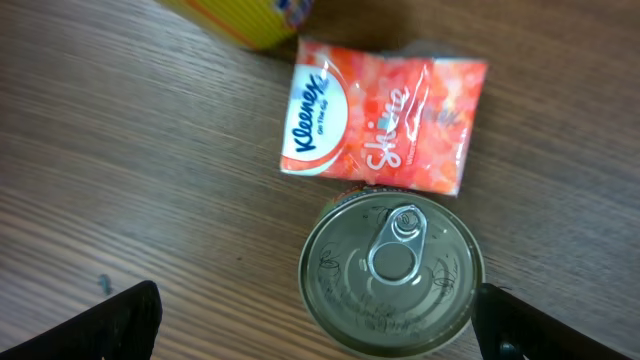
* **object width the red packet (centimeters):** 4.8
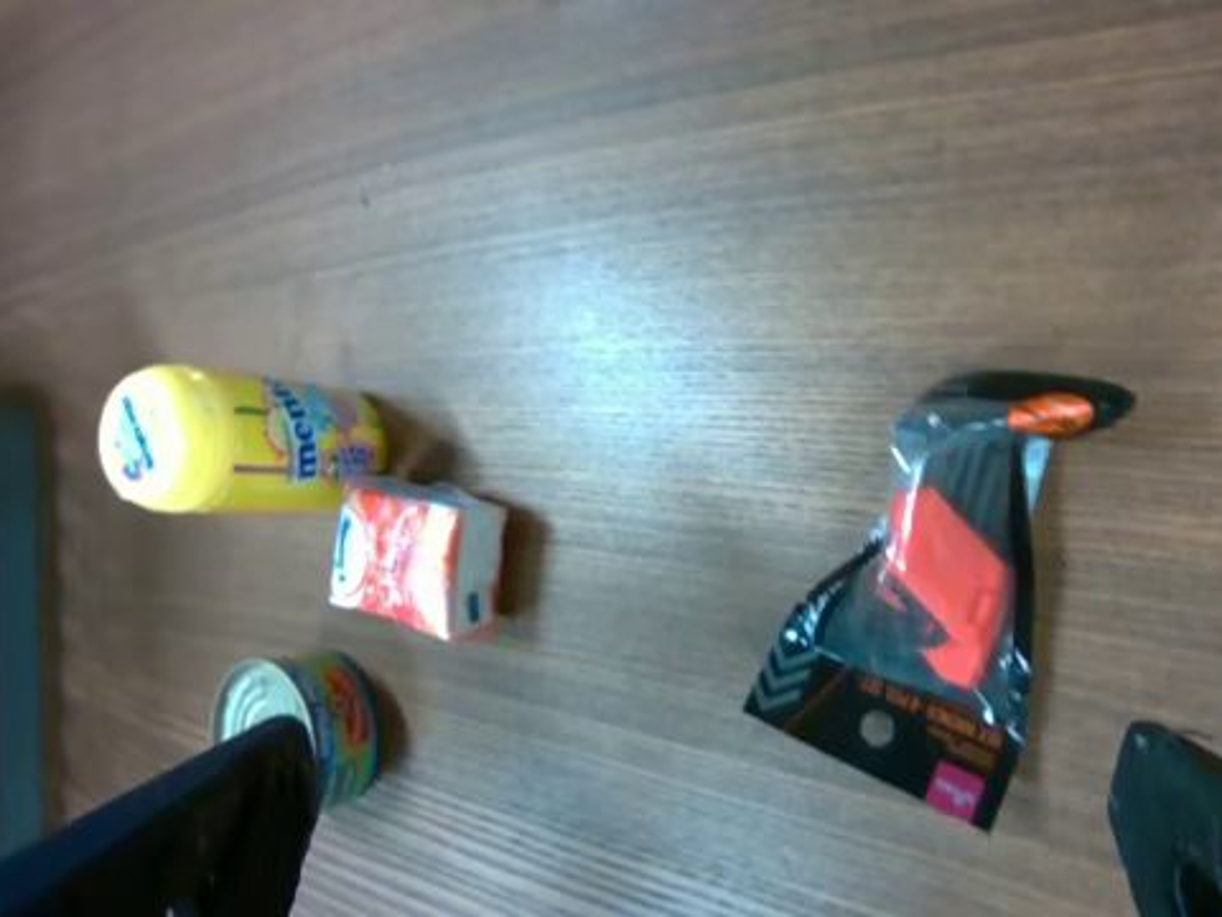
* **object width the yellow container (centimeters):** 5.3
